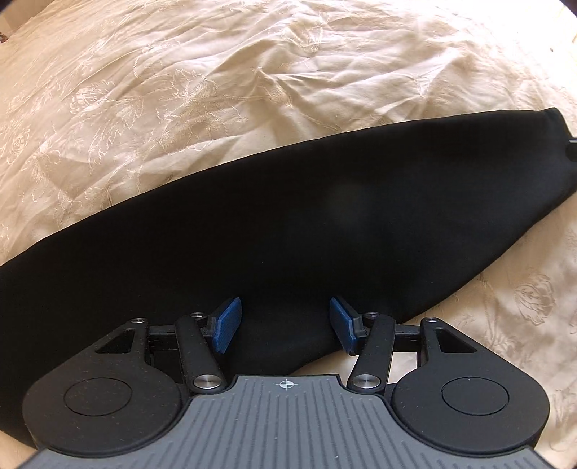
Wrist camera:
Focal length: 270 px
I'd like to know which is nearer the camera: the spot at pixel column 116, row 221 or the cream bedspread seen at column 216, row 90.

The spot at pixel column 116, row 221 is nearer the lens.

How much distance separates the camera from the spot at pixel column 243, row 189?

I'd estimate 14.4 cm.

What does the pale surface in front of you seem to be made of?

It seems to be made of soft, wrinkled fabric.

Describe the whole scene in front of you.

A long, smooth black garment or cloth stretches across the view from the left side to the upper right. It lies on a rumpled cream cover with a faint stitched or printed pattern. My dark gripper, with two blue-tipped fingers held apart, reaches in from the bottom over the black fabric.

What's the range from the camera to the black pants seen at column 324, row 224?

14.1 cm from the camera.

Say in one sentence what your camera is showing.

A long piece of black clothing or fabric is spread across a cream, patterned cover, with my two gripper fingers at the bottom of the view.

